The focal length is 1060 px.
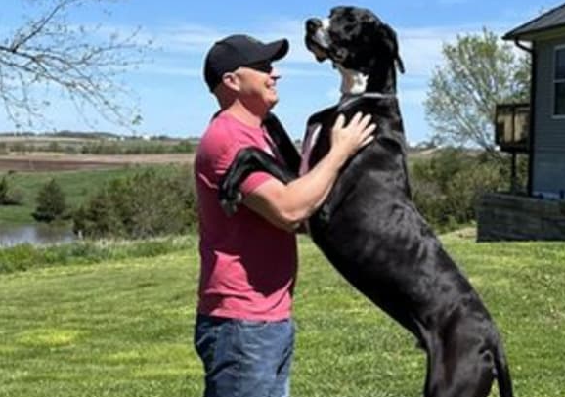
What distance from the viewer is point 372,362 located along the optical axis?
9048 millimetres

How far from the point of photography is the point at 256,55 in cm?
355

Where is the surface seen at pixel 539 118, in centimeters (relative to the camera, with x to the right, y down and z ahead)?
(602, -187, 2459)

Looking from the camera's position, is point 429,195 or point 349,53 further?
point 429,195

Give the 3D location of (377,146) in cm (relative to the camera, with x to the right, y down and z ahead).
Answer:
(31, -17, 348)

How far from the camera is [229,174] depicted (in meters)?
3.37

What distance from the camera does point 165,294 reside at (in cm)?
1426

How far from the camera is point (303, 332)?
10623 mm

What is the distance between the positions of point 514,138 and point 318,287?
14556 mm

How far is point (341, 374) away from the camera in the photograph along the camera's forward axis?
28.4 ft

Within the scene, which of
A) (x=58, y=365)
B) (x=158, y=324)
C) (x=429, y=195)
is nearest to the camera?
(x=58, y=365)

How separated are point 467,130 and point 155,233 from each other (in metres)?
15.4

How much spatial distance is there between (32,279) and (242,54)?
1701 cm

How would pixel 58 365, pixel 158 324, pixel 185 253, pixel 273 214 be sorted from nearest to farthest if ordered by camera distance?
pixel 273 214 → pixel 58 365 → pixel 158 324 → pixel 185 253

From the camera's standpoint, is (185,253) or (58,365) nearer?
(58,365)

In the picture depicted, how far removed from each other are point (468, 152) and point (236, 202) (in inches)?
1805

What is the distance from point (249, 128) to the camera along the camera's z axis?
355 centimetres

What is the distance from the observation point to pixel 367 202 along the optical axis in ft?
11.3

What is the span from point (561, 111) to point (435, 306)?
2124 cm

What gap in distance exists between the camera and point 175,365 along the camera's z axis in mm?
9746

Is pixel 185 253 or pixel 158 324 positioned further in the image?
pixel 185 253

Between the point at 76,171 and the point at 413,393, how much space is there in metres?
62.5

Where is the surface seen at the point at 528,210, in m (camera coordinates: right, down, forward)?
(5.52, 0.27, 23.52)
